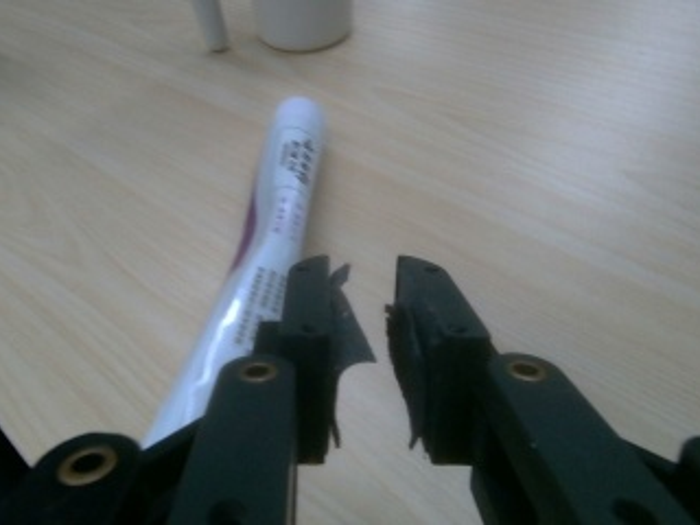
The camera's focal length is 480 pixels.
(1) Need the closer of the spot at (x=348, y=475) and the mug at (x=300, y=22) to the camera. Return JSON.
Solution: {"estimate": "spot at (x=348, y=475)"}
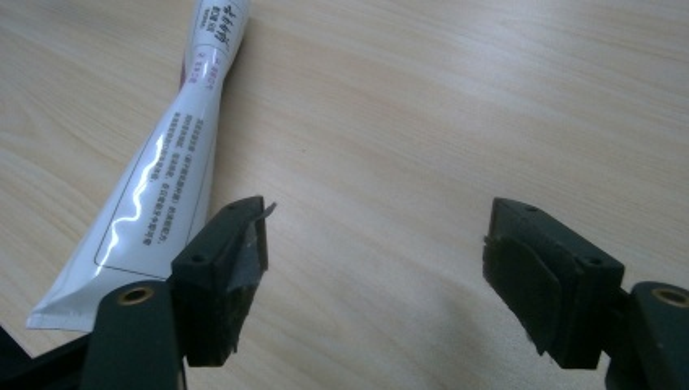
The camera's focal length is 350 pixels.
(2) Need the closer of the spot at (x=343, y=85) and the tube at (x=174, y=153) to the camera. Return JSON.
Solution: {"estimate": "tube at (x=174, y=153)"}
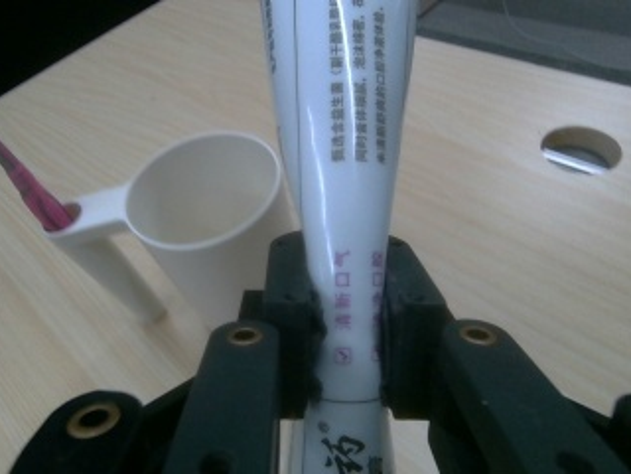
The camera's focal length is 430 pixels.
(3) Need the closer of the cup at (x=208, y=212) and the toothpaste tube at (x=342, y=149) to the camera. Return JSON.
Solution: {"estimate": "toothpaste tube"}
